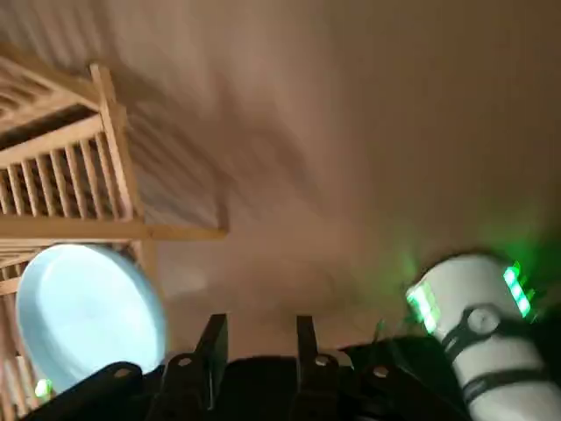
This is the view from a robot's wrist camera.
How far in front of the end effector tip, along its axis, is the blue plate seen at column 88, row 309 (inches)? -> 8.8 inches
Is it a move to the right to line the TCP up with the blue plate? Answer yes or no. -> no
